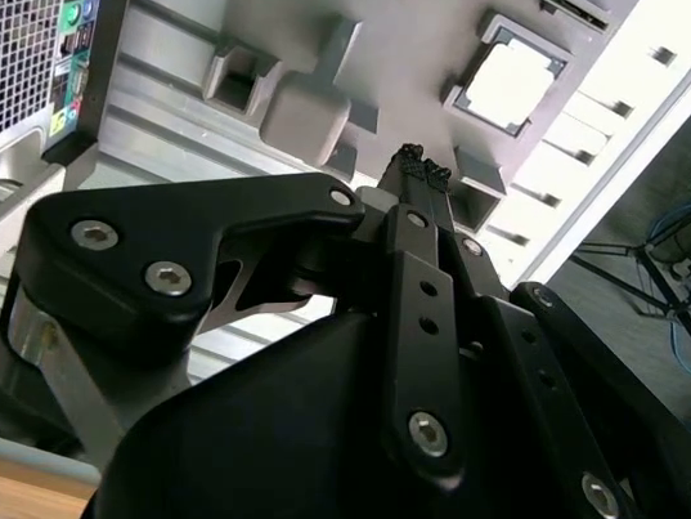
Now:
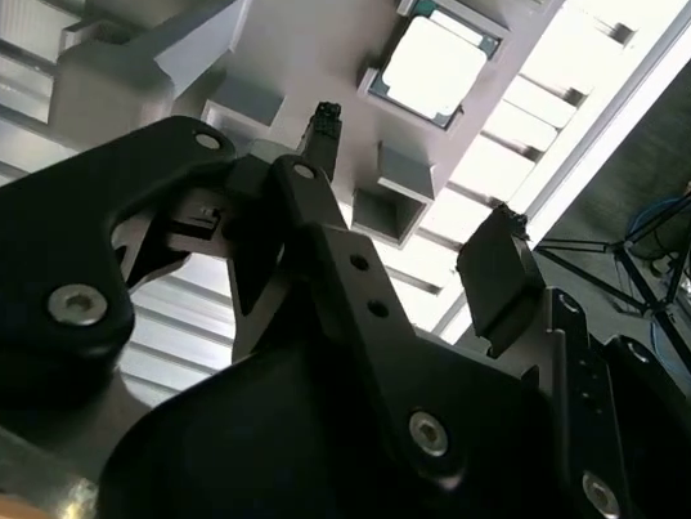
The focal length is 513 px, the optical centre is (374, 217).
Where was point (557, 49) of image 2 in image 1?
[610, 69]
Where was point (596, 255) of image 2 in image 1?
[618, 258]
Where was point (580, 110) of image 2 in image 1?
[627, 120]
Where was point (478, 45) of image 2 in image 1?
[546, 67]
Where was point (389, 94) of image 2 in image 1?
[470, 107]
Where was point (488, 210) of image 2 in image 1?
[544, 206]
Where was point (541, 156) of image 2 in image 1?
[592, 159]
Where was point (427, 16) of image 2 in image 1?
[506, 43]
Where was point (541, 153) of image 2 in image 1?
[592, 157]
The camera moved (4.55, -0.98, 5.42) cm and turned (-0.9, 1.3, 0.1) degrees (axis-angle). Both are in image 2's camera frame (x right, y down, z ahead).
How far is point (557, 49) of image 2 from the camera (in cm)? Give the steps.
In image 1: (610, 69)
Lens distortion: small
Corrected for the turn = (610, 69) rotated by (0.9, -1.3, -0.1) degrees = (597, 61)
Disparity in x = 597 - 557 = 40 px
Pixels from centre = 597 - 374 = 223 px
Depth = (focal length · move right - pixels from centre · move ahead) / disparity = (513 · 4.55 - 223 · 5.42) / 40 = (2334.15 - 1208.66) / 40 = 1125.49 / 40 = 28.1 cm
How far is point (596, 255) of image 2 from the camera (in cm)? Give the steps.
In image 1: (618, 258)
Lens distortion: small
Corrected for the turn = (618, 258) rotated by (0.9, -1.3, -0.1) degrees = (604, 249)
Disparity in x = 604 - 596 = 8 px, too small to triangulate
Estimated depth ≈ 129.8 cm
